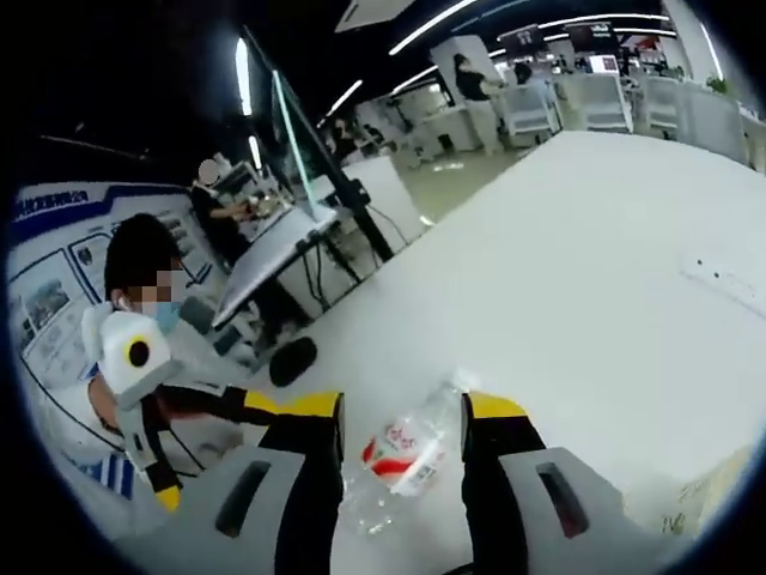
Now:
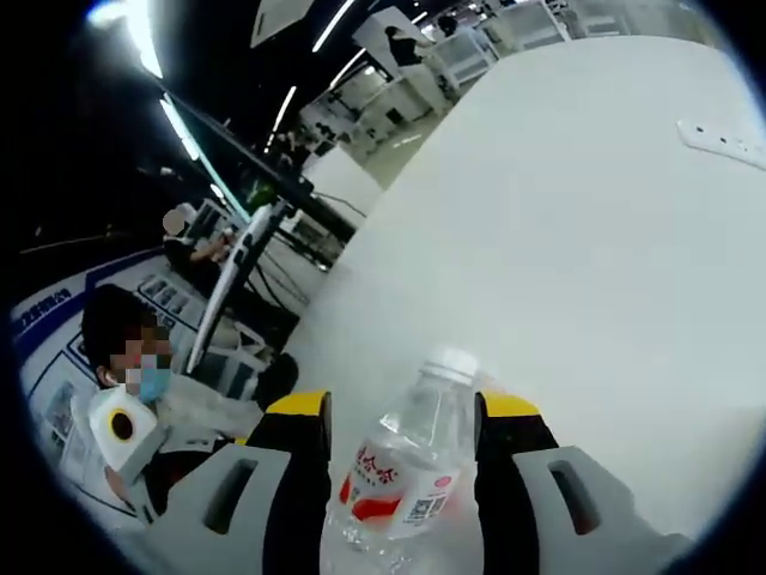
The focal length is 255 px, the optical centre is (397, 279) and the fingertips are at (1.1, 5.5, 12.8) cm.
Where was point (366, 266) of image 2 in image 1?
[399, 290]
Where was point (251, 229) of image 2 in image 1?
[319, 226]
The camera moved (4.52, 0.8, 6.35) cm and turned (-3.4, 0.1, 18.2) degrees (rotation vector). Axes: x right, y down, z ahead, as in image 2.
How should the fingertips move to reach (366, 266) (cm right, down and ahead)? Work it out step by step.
Same point in image 1: (399, 290)
Lens distortion: small
With the camera's turn undone = (399, 290) rotated by (3.4, -0.1, -18.2) degrees = (400, 274)
Disparity in x = 400 - 366 = 34 px
Pixels from centre = 400 - 397 = 3 px
Depth = (focal length * move right - pixels from centre * move ahead) / disparity = (255 * 4.52 - 3 * 6.35) / 34 = (1152.6 - 19.05) / 34 = 1133.55 / 34 = 33.3 cm
Right of the camera = (x - centre x) * depth / focal length = (366 - 397) * 33.3 / 255 = -4.0 cm
Down from the camera = (y - centre y) * depth / focal length = (266 - 279) * 33.3 / 255 = -1.7 cm
Offset = (right, down, depth) - fingertips = (-4.0, -1.7, 33.3) - (1.1, 5.5, 12.8) = (-5.1, -7.2, 20.5) cm
If I closed now, would that point be between the fingertips? no
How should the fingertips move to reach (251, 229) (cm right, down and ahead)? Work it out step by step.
Same point in image 1: (319, 226)
Lens distortion: too large to triangulate
Depth by eye ~ 27.4 cm
Right of the camera ~ -18.0 cm
Down from the camera ~ -6.2 cm
Offset = (right, down, depth) - fingertips = (-18.0, -6.2, 27.4) - (1.1, 5.5, 12.8) = (-19.1, -11.7, 14.6) cm
If I closed now, would that point be between the fingertips? no
